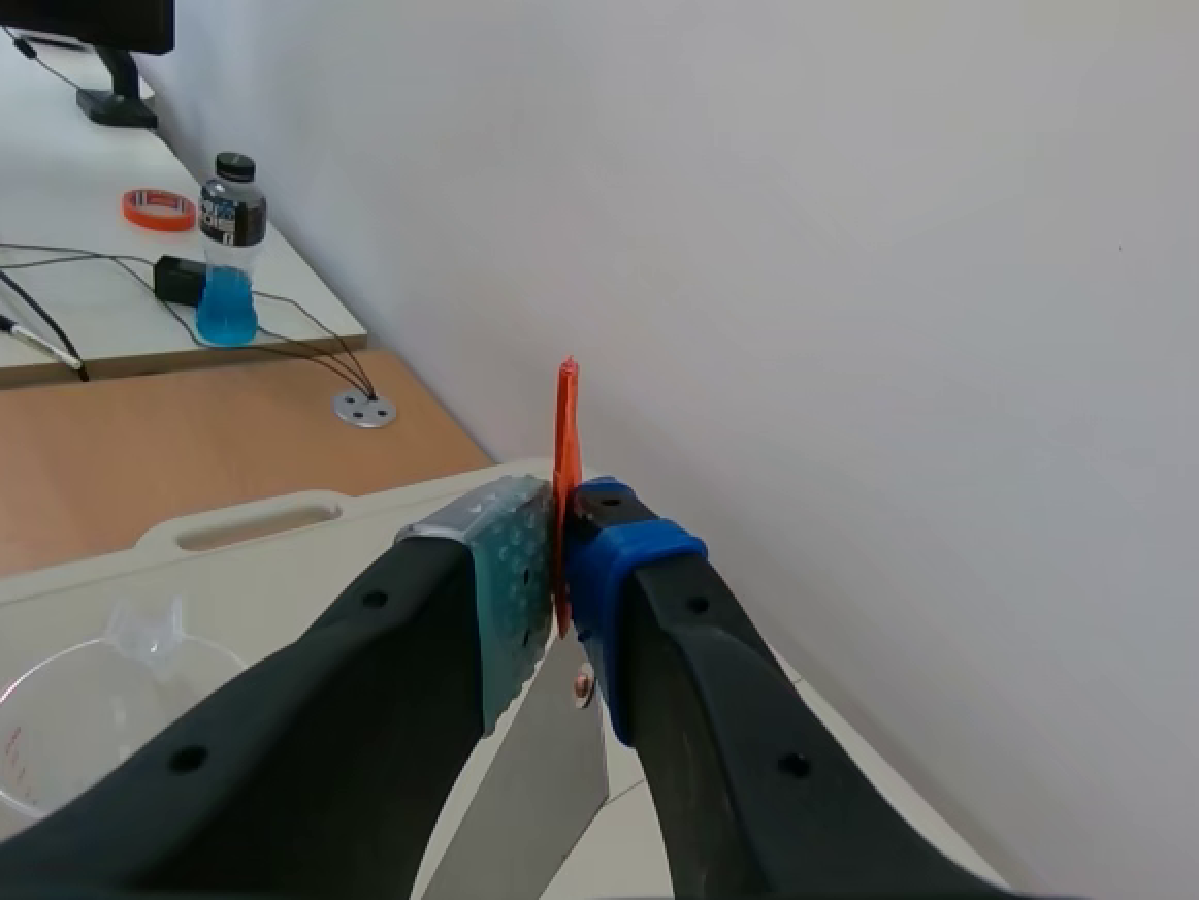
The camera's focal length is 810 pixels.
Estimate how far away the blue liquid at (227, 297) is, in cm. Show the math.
Real size ~ 9.1 cm
Edge pixels: (227, 269), (227, 345)
Size in pixels = 345 - 269 = 76 px
Distance from the camera = focal length * real size / size in pixels = 810 * 9.1 / 76 = 97.0 cm
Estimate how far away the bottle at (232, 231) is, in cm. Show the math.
Real size ~ 22.6 cm
Edge pixels: (228, 345), (235, 154)
Size in pixels = sqrt((235 - 228)**2 + (345 - 154)**2) = 191 px
Distance from the camera = focal length * real size / size in pixels = 810 * 22.6 / 191 = 95.8 cm
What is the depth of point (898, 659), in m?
0.667
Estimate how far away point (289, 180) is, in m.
1.209
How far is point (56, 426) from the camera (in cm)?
80.5
